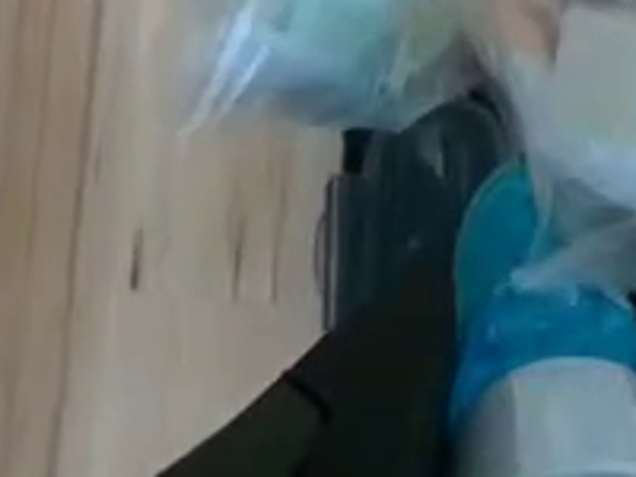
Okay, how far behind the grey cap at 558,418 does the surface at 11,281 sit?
21.2 centimeters.

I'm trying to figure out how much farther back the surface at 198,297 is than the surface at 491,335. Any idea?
19.1 centimeters.

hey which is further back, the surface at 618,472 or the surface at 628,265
The surface at 628,265.

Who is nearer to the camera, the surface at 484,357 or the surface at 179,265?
The surface at 484,357.

